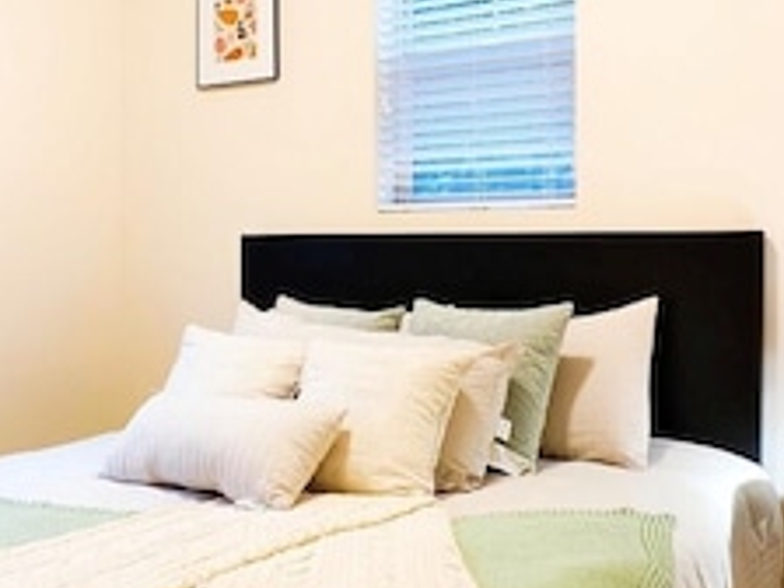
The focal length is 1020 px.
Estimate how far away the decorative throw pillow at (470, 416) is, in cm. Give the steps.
Opposite edges: (485, 345), (465, 491)
Physical size ≈ 35.0 cm
Size in pixels = √((485 − 465)² + (491 − 345)²) = 147 px
Depth = focal length × physical size ÷ size in pixels = 1020 × 35.0 ÷ 147 = 242.9 cm
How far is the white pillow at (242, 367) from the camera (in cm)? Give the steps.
Opposite edges: (173, 360), (300, 376)
Physical size ≈ 32.6 cm
Size in pixels = √((300 − 173)² + (376 − 360)²) = 128 px
Depth = focal length × physical size ÷ size in pixels = 1020 × 32.6 ÷ 128 = 259.8 cm
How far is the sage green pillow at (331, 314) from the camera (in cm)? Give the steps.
Opposite edges: (274, 308), (403, 321)
Physical size ≈ 38.9 cm
Size in pixels = √((403 − 274)² + (321 − 308)²) = 130 px
Depth = focal length × physical size ÷ size in pixels = 1020 × 38.9 ÷ 130 = 305.2 cm
